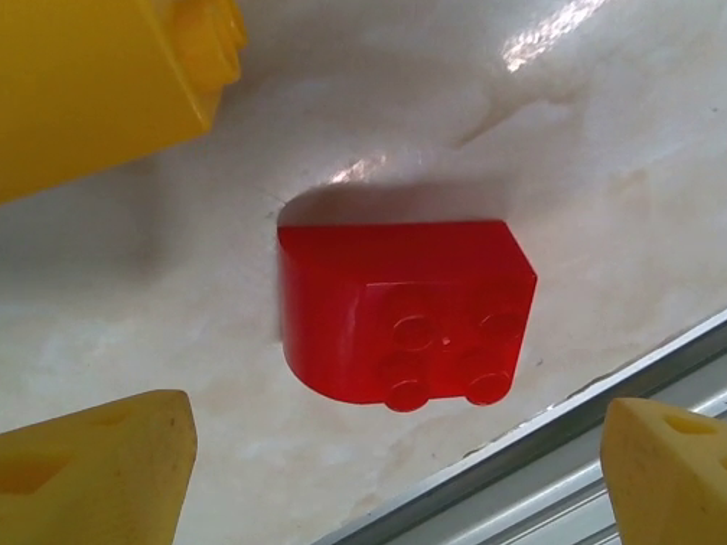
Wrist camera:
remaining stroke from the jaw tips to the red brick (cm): 1.6
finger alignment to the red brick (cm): 0.1 to the right, 1.1 up
